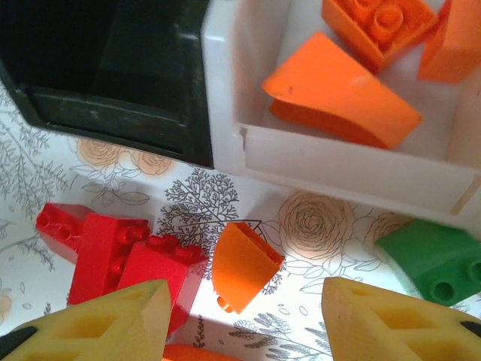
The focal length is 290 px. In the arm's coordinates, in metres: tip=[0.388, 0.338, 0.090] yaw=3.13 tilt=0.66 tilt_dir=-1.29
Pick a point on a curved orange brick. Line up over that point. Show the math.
Curved orange brick: pixel (242, 265)
Spot straight below the gripper: (265, 276)
Gap right in the image ≈ -0.010 m
Gap up in the image ≈ 0.005 m
Image right, in the arm's axes = (cos(yaw), sin(yaw)) = (cos(3.13), sin(3.13)) = (-1.000, 0.012)
Image up, in the arm's axes = (-sin(yaw), cos(yaw)) = (-0.012, -1.000)
Move = gap right × image right + gap up × image up = -0.010 × (-1.000, 0.012) + 0.005 × (-0.012, -1.000) = (0.010, -0.005) m
New position = tip + move = (0.388, 0.338) + (0.010, -0.005) = (0.398, 0.333) m
Distance to move = √(0.010² + (-0.005)²) = 0.011 m
Lined up before the move (within 0.02 m)? 0.011 < 0.02, so yes
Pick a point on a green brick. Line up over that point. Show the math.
Green brick: pixel (432, 259)
Spot straight below the gripper: (265, 276)
Gap right in the image ≈ 0.071 m
Gap up in the image ≈ 0.006 m
Image right, in the arm's axes = (cos(yaw), sin(yaw)) = (cos(3.13), sin(3.13)) = (-1.000, 0.012)
Image up, in the arm's axes = (-sin(yaw), cos(yaw)) = (-0.012, -1.000)
Move = gap right × image right + gap up × image up = 0.071 × (-1.000, 0.012) + 0.006 × (-0.012, -1.000) = (-0.071, -0.005) m
New position = tip + move = (0.388, 0.338) + (-0.071, -0.005) = (0.317, 0.333) m
Distance to move = √((-0.071)² + (-0.005)²) = 0.071 m
Lined up before the move (within 0.02 m)? 0.071 ≥ 0.02, so no
